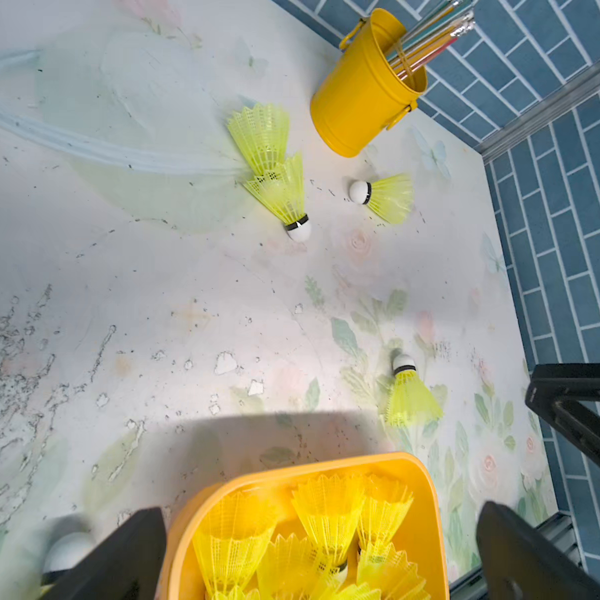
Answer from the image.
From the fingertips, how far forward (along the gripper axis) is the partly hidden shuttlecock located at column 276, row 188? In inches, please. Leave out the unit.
11
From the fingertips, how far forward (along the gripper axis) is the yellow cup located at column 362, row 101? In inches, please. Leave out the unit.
16
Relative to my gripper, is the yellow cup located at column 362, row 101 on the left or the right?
right
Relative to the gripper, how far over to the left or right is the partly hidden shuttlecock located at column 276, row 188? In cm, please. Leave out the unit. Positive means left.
4
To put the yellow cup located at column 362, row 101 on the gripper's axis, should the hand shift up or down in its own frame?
up
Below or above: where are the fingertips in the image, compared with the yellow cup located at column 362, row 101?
below
